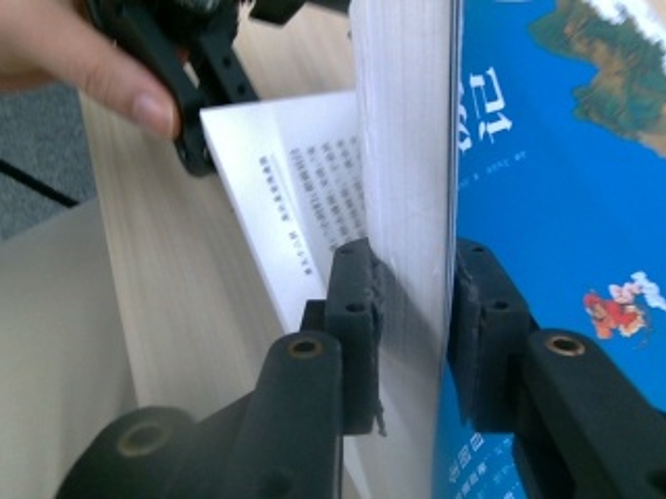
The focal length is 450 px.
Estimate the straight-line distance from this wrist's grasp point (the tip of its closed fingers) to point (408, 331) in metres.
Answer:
0.018

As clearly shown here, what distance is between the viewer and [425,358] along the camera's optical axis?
0.319 feet

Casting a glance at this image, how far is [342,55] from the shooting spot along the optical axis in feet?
0.910

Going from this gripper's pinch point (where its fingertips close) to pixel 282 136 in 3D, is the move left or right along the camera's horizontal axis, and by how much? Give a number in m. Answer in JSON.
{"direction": "left", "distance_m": 0.035}

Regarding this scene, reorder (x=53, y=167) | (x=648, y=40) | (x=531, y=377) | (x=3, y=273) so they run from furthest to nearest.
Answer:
(x=53, y=167) > (x=3, y=273) > (x=648, y=40) > (x=531, y=377)

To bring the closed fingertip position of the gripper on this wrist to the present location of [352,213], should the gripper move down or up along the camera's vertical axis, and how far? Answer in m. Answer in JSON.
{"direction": "up", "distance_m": 0.020}

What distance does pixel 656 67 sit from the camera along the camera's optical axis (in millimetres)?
244

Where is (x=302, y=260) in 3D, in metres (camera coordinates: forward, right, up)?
(0.159, -0.010, -0.004)

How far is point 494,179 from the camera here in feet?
0.739

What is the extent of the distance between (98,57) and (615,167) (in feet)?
0.775

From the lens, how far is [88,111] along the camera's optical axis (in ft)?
0.909

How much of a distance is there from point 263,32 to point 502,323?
0.272 m

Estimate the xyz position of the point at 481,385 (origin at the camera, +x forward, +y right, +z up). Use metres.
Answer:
(0.078, 0.026, -0.024)

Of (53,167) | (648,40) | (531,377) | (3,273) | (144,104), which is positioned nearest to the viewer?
(531,377)

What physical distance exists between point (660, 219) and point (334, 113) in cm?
17.4

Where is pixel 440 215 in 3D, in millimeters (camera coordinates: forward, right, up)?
(84, 20, 6)

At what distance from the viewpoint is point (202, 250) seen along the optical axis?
236mm

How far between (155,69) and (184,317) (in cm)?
11.7

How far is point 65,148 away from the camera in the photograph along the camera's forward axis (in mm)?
1087

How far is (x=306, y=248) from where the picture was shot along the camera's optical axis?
159 millimetres

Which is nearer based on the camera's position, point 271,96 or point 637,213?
point 637,213

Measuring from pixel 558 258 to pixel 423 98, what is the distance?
165 mm

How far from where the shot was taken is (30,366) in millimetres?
282

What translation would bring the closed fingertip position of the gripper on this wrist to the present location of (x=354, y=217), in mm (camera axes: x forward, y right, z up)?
(54, -10, 18)

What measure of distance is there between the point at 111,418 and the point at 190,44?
0.241 metres

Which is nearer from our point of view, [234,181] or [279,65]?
[234,181]

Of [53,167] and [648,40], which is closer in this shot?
[648,40]
